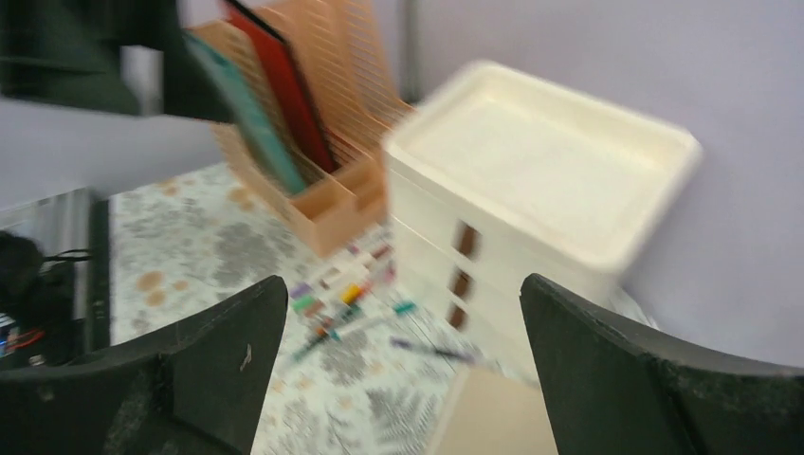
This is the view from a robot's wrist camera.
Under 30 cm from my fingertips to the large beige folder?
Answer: No
